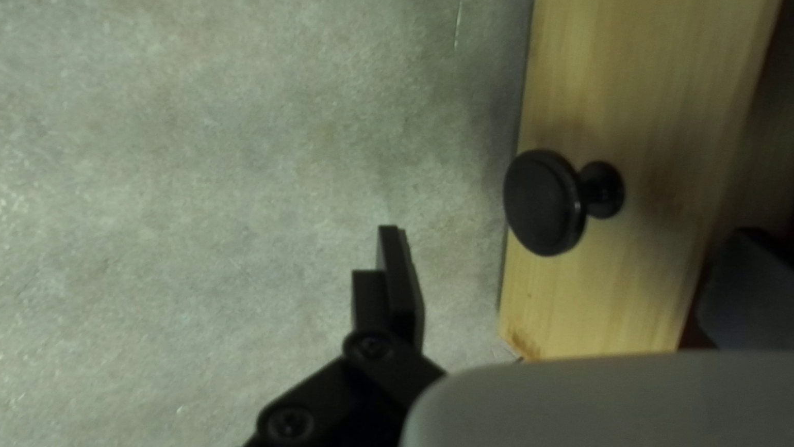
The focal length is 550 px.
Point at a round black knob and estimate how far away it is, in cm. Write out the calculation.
Pixel: (595, 195)
Edge pixels: (550, 255), (569, 163)
Size in pixels = √((569 - 550)² + (255 - 163)²) = 94 px
Actual size ≈ 2.8 cm
Depth = focal length · actual size / size in pixels = 550 · 2.8 / 94 = 16.4 cm
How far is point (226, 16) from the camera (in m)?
0.15
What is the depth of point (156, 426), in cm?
19.4
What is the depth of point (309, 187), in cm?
18.0
